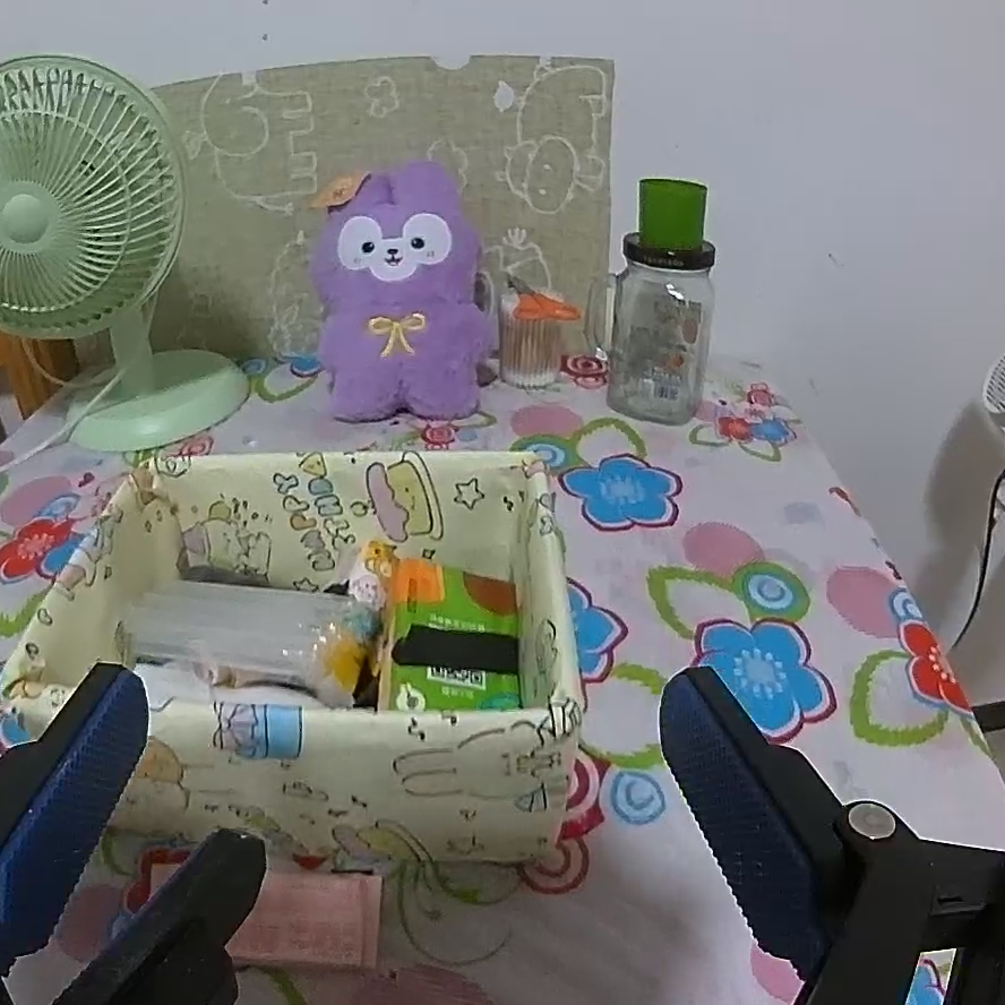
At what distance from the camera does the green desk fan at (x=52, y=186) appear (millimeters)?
385 millimeters
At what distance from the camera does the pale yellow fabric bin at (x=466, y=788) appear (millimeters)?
205 millimeters
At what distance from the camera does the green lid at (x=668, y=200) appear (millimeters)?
443 millimeters
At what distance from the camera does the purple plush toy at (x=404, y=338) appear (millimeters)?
520 millimeters
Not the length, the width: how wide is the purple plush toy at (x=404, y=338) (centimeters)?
12.0 centimeters
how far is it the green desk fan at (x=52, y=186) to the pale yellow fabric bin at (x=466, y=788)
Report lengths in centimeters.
42.3 centimeters
